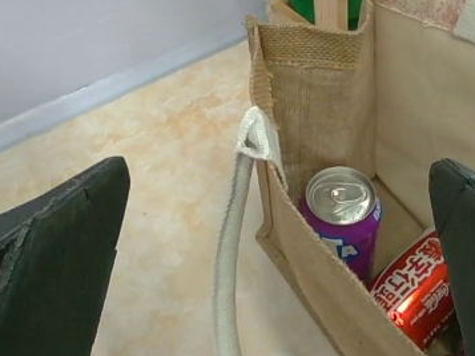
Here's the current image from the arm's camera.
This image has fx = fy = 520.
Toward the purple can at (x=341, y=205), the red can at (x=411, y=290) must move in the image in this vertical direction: up.
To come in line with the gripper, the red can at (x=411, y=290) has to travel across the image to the left.
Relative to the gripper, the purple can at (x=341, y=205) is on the right.
